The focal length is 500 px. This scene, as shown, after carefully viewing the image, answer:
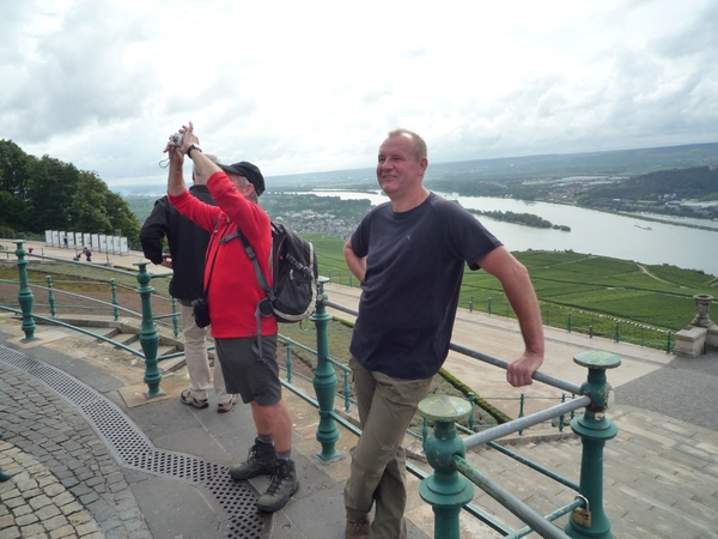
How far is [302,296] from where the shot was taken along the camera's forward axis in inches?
112

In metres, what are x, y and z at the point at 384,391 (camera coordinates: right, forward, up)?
(0.11, 2.19, -0.53)

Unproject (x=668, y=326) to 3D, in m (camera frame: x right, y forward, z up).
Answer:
(21.20, 34.31, -3.90)

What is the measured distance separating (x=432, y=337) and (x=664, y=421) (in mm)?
13667

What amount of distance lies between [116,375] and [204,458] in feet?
7.05

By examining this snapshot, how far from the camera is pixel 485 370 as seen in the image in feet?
60.0

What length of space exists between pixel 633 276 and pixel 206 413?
63.5m

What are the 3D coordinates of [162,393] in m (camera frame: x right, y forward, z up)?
(-1.78, 4.54, -1.12)

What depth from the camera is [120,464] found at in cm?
337

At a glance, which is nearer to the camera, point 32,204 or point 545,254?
point 32,204

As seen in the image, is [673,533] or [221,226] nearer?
[221,226]

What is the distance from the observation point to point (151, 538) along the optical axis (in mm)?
2641

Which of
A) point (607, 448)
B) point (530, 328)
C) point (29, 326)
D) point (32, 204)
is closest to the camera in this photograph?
point (530, 328)

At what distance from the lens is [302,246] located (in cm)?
291

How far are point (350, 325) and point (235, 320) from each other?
67.6ft

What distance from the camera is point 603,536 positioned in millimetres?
1862

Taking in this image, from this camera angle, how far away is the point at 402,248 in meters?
2.12

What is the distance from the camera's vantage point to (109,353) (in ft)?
19.1

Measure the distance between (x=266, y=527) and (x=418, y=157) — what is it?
209cm

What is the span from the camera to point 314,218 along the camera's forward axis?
71.8m

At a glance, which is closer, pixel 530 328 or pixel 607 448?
pixel 530 328

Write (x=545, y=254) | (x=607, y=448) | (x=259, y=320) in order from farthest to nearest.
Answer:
(x=545, y=254) > (x=607, y=448) > (x=259, y=320)

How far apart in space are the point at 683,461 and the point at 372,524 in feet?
33.4
